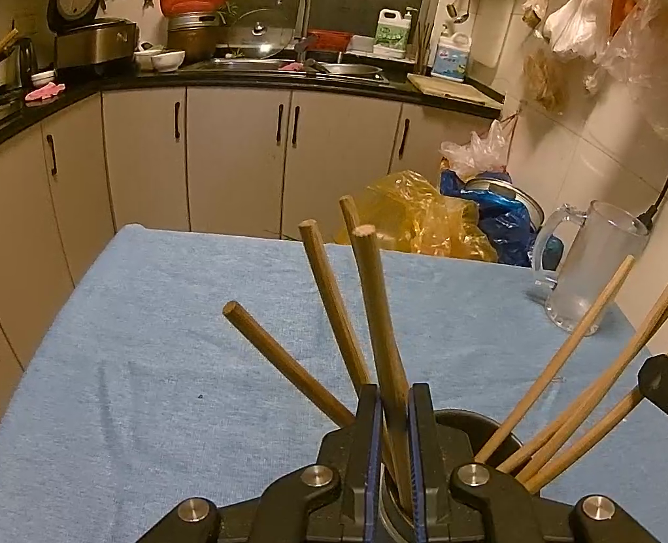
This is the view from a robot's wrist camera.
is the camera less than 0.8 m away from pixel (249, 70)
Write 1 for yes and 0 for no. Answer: 0
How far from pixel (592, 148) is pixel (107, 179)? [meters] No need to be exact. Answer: 1.6
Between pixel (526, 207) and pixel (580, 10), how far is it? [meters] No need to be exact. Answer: 0.5
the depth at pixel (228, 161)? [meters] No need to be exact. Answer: 1.4
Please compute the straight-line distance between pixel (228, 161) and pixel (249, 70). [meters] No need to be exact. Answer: 0.3
